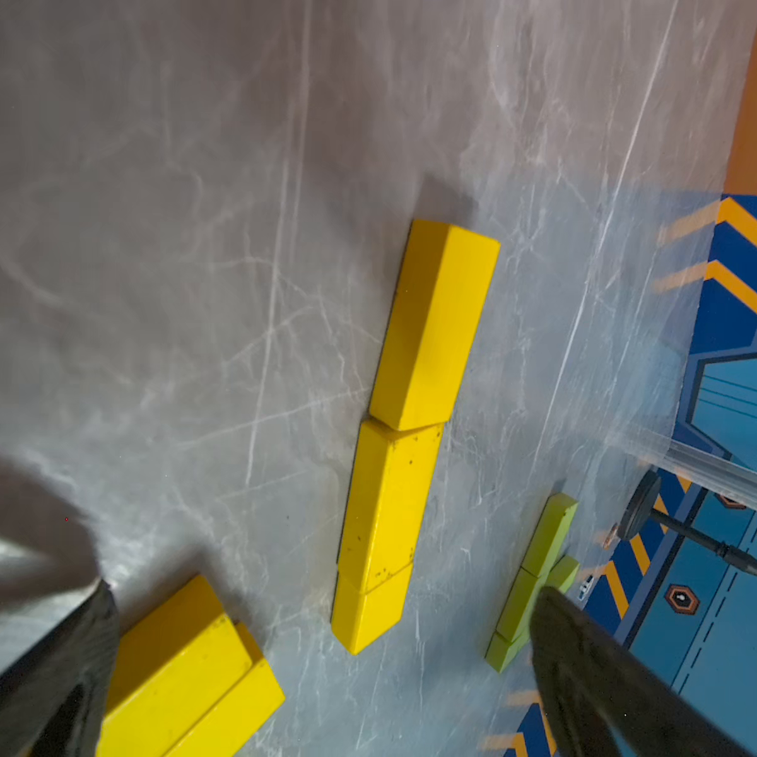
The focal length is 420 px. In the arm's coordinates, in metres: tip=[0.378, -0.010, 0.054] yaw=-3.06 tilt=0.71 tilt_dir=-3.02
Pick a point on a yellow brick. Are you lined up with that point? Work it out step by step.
Yellow brick: pixel (184, 658)
Going straight down, the gripper lands at: (241, 514)
Error right in the image ≈ -0.026 m
Error up in the image ≈ -0.018 m
Image right, in the arm's axes = (cos(yaw), sin(yaw)) = (cos(-3.06), sin(-3.06)) = (-0.997, -0.082)
Image up, in the arm's axes = (-sin(yaw), cos(yaw)) = (0.082, -0.997)
Move = error right × image right + error up × image up = -0.026 × (-0.997, -0.082) + (-0.018) × (0.082, -0.997) = (0.024, 0.020) m
Goal = tip + move = (0.378, -0.010) + (0.024, 0.020) = (0.402, 0.010) m
Distance to move = √(0.024² + 0.020²) = 0.031 m
Lined up (within 0.02 m)? 0.031 ≥ 0.02, so no
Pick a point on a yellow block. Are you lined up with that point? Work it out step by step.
Yellow block: pixel (449, 261)
Going straight down, the gripper lands at: (241, 514)
Error right in the image ≈ 0.065 m
Error up in the image ≈ 0.061 m
Image right, in the arm's axes = (cos(yaw), sin(yaw)) = (cos(-3.06), sin(-3.06)) = (-0.997, -0.082)
Image up, in the arm's axes = (-sin(yaw), cos(yaw)) = (0.082, -0.997)
Move = error right × image right + error up × image up = 0.065 × (-0.997, -0.082) + 0.061 × (0.082, -0.997) = (-0.060, -0.066) m
Goal = tip + move = (0.378, -0.010) + (-0.060, -0.066) = (0.318, -0.076) m
Distance to move = √((-0.060)² + (-0.066)²) = 0.089 m
Lined up (within 0.02 m)? 0.089 ≥ 0.02, so no
